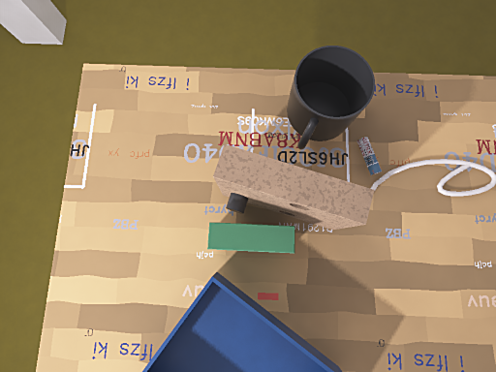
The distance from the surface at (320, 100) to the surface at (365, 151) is 9.6cm.
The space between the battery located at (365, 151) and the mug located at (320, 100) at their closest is 2.2cm.
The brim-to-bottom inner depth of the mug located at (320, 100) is 7.5cm.
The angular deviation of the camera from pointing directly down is 11 deg.
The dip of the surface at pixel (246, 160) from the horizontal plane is 0 deg.
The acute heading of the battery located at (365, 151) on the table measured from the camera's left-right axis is 72 deg.
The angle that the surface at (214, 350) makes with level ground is 0 deg.
